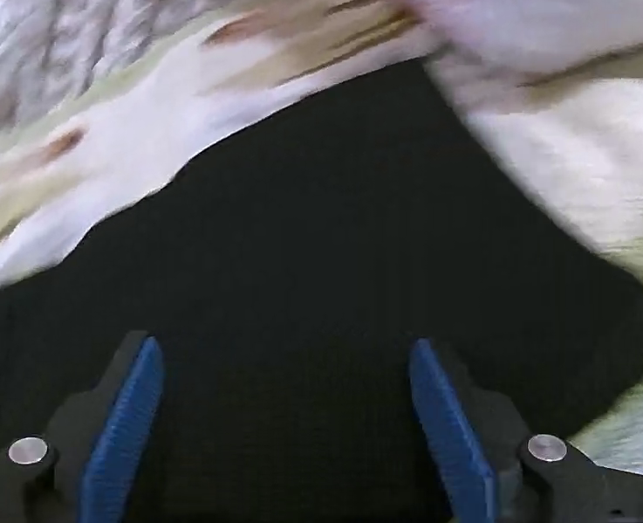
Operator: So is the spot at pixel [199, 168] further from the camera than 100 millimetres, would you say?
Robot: Yes
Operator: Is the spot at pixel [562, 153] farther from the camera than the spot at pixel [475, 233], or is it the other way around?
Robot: Probably the spot at pixel [562, 153].
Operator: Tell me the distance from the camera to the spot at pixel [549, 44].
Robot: Estimated at 201 millimetres.
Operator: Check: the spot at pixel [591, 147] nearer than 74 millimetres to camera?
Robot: No
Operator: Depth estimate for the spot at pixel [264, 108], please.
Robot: It's roughly 281 millimetres from the lens.
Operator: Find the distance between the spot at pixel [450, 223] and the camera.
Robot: Its depth is about 163 millimetres.
